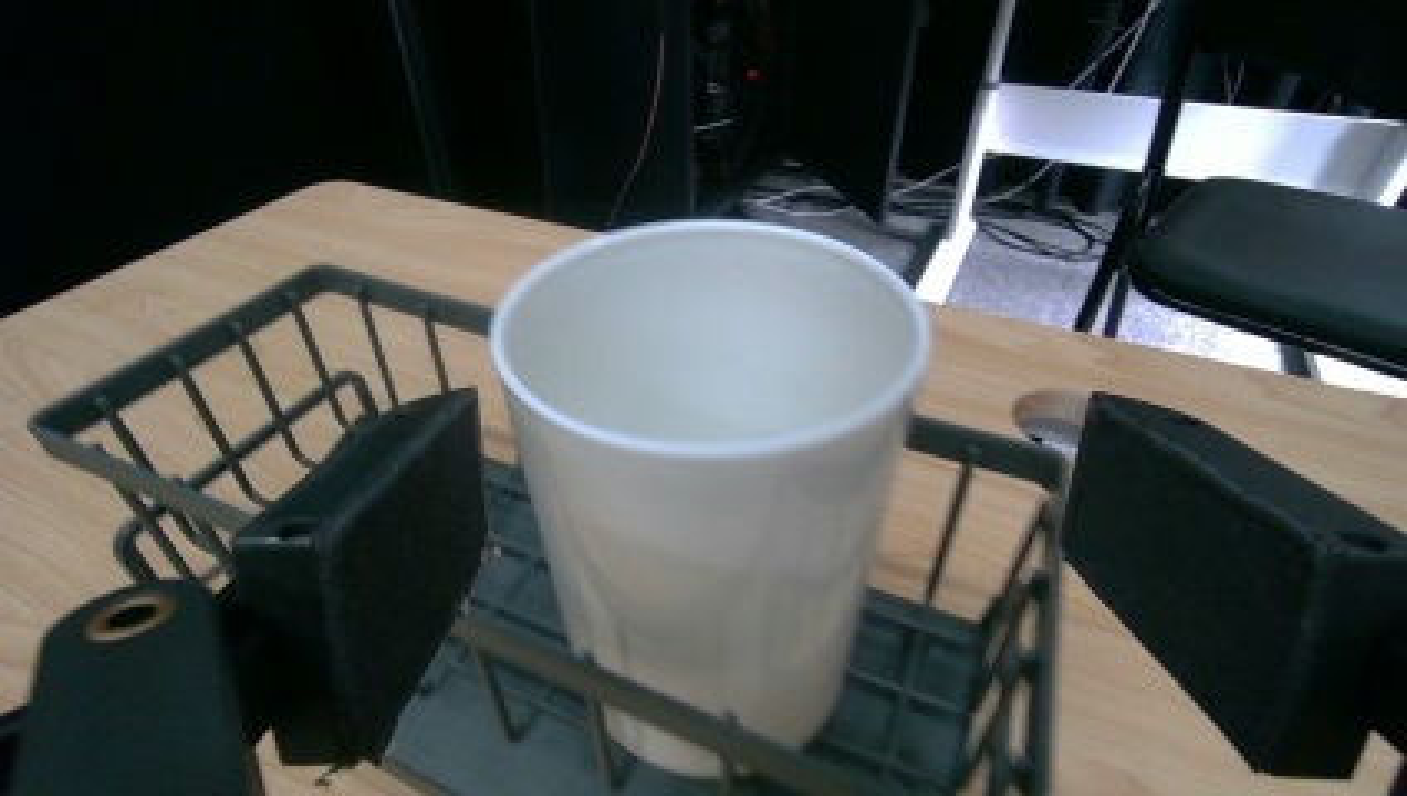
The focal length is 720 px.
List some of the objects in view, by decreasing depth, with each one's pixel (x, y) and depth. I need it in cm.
- black computer cabinet: [648, 107], 144.5 cm
- white metal frame: [1309, 150], 140.8 cm
- black chair: [1305, 270], 77.6 cm
- white plastic cup: [708, 419], 16.9 cm

